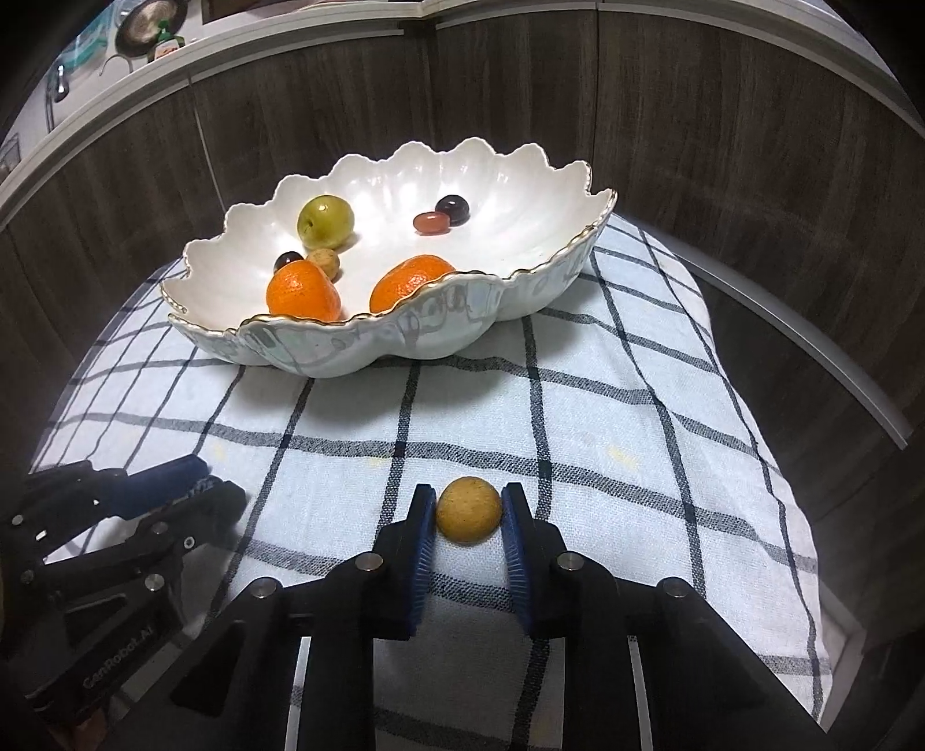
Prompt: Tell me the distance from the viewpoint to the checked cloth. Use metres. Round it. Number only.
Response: 0.15

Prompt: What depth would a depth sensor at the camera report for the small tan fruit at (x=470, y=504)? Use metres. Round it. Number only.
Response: 0.11

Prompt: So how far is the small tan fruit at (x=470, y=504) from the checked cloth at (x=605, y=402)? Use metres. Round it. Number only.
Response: 0.08

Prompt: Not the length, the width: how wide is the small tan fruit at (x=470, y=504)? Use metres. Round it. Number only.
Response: 0.02

